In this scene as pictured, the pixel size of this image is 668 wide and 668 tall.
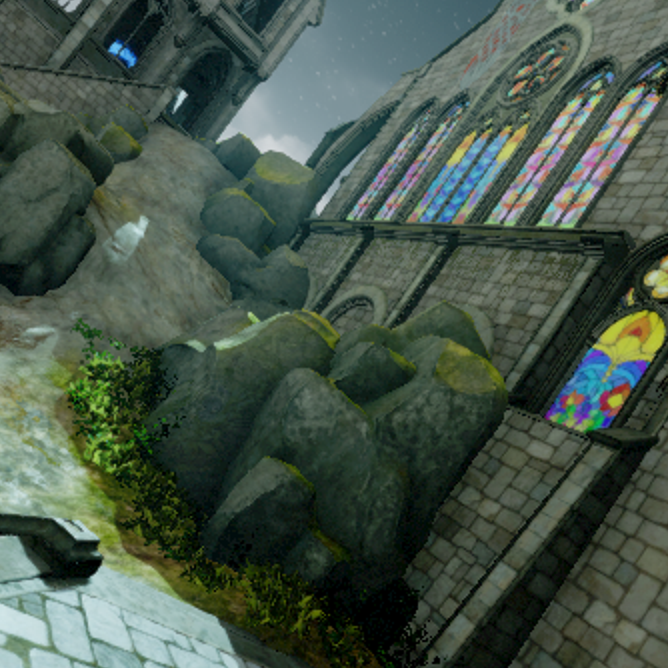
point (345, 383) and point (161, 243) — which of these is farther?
point (161, 243)

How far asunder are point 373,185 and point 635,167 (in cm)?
1324

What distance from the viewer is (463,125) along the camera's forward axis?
82.9ft

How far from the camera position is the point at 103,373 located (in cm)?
1478

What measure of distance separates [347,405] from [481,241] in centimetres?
888

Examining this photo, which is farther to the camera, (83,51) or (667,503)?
(83,51)

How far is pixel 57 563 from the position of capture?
6.45 metres

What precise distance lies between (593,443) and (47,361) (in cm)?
1156

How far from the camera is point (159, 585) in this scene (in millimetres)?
9269

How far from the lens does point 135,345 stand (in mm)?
16721

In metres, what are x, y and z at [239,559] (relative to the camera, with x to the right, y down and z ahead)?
(-1.69, 3.98, 10.94)

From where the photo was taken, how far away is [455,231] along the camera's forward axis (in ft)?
65.7

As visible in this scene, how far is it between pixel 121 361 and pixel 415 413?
25.5 feet

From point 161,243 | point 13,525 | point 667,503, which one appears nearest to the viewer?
point 13,525

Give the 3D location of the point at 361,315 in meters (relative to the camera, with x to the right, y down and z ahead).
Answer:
(0.89, -0.58, 22.22)

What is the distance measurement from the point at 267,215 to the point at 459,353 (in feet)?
49.6

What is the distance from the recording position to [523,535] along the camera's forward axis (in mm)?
11542

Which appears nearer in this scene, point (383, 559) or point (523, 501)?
point (383, 559)

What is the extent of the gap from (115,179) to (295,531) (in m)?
17.3

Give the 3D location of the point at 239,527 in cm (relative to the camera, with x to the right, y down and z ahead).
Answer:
(-170, 345, 1106)

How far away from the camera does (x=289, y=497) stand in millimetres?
11205

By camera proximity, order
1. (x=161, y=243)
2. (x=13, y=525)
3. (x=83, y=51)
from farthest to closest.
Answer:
(x=83, y=51), (x=161, y=243), (x=13, y=525)

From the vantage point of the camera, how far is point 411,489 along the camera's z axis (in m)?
12.3
